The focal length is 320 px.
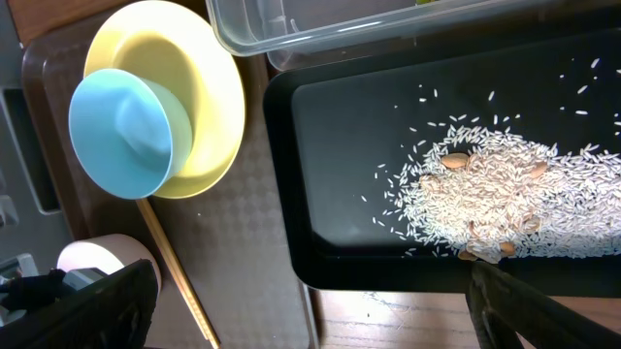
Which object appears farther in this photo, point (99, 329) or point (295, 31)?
point (295, 31)

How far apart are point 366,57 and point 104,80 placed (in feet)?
0.785

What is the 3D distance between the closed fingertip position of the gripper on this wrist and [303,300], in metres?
0.253

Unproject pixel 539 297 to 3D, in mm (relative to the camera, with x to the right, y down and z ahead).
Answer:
(52, 28, 70)

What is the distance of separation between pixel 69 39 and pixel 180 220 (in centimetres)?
22.9

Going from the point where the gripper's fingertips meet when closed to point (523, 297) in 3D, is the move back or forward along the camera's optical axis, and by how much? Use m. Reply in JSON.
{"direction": "back", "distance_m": 0.023}

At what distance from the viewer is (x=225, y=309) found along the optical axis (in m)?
0.362

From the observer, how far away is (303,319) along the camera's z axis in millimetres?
334

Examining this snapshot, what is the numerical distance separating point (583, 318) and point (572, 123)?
22.3 cm

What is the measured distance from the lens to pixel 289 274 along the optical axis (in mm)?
327

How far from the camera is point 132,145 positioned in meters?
0.342

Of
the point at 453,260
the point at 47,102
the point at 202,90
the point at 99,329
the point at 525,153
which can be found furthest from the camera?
the point at 47,102

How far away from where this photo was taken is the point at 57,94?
36.0 centimetres

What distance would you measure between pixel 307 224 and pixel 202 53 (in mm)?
188

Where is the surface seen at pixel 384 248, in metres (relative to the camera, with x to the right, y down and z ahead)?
(0.072, 0.070, 0.292)

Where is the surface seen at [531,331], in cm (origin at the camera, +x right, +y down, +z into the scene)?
(4.9, 3.5, 6.9)

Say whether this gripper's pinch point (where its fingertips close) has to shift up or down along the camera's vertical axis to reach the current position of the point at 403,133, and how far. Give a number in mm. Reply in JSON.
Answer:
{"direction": "up", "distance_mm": 68}

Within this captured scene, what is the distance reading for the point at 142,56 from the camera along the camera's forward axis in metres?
0.312

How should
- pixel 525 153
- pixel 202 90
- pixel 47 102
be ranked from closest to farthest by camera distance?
1. pixel 525 153
2. pixel 202 90
3. pixel 47 102

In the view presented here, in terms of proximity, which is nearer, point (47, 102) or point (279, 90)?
point (279, 90)

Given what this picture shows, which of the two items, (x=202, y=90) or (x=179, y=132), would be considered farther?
(x=202, y=90)

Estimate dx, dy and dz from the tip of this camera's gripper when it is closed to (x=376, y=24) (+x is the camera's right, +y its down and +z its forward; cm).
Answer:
(3.6, -11.2, 6.8)

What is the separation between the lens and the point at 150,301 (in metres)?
0.093

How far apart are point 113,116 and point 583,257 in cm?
44.7

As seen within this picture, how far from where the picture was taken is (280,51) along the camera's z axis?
0.271m

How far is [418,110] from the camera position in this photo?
25.4 cm

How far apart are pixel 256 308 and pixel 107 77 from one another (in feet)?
0.910
